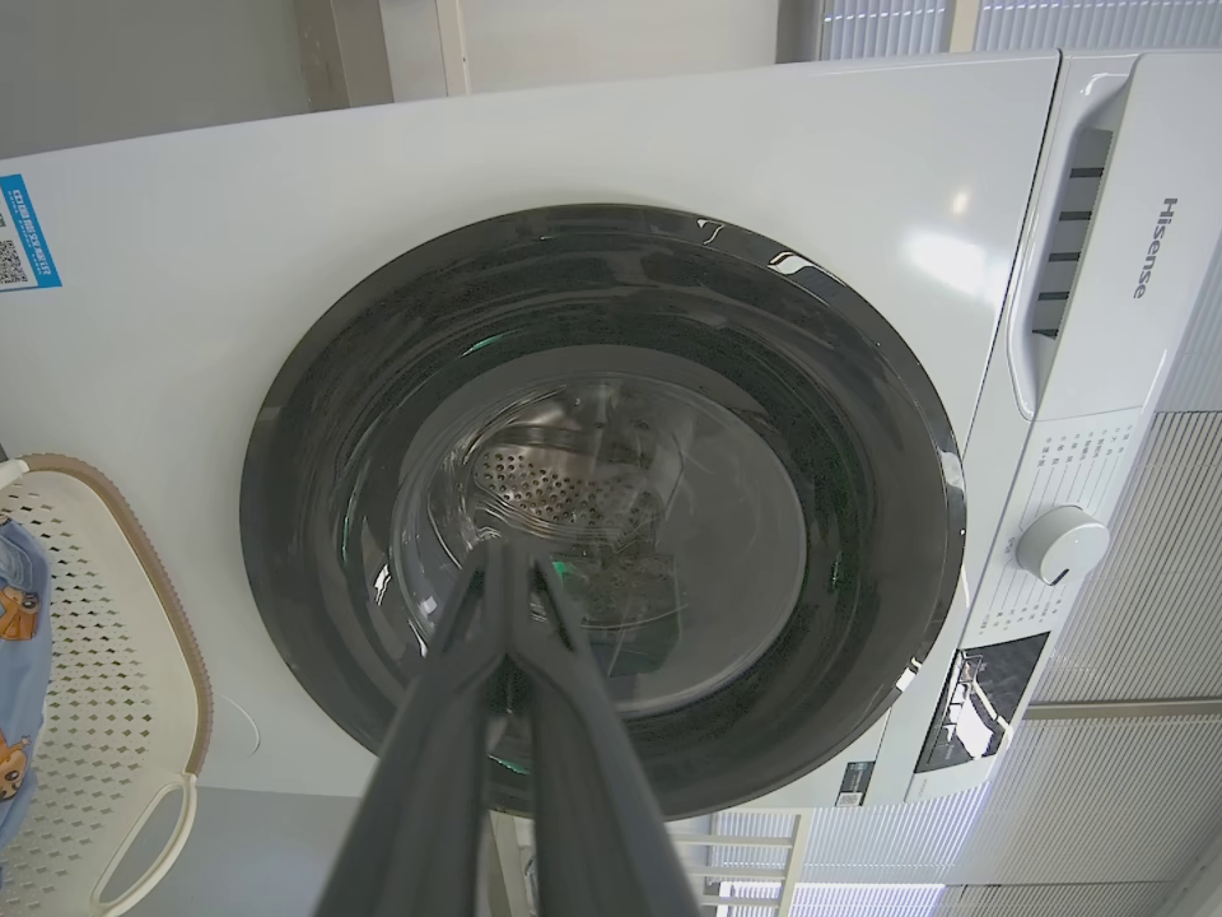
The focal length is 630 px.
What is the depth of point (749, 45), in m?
0.915
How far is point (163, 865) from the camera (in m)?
0.406
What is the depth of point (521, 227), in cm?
31.3
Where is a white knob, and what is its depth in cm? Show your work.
Location: (1059, 544)
Opposite edges: (1037, 577), (1086, 512)
Span in pixels = sqrt((1086 - 1037)^2 + (577 - 512)^2) = 81 px
Physical span ≈ 5.0 cm
Depth = focal length * physical span / span in pixels = 630 * 5.0 / 81 = 38.9 cm
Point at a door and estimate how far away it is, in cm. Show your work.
Location: (321, 510)
Opposite edges: (256, 421), (957, 576)
Span in pixels = sqrt((957 - 256)^2 + (576 - 421)^2) = 718 px
Physical span ≈ 41.9 cm
Depth = focal length * physical span / span in pixels = 630 * 41.9 / 718 = 36.8 cm
